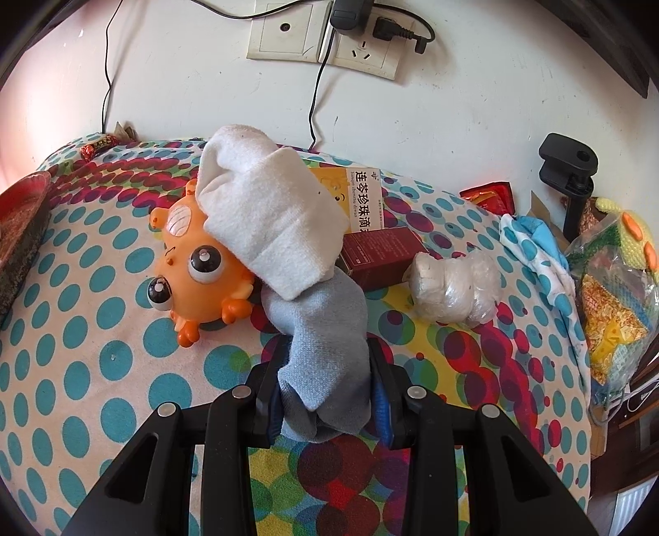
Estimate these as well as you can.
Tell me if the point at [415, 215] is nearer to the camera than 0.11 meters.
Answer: No.
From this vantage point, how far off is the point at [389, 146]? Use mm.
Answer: Roughly 270 millimeters from the viewpoint.
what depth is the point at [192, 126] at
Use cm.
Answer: The depth is 26.6 centimeters.
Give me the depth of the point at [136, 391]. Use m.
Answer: It's 0.093 meters away.
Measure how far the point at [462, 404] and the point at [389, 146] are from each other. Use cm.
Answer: The distance is about 27.8 centimeters.
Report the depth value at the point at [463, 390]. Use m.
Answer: 0.128 meters, roughly.
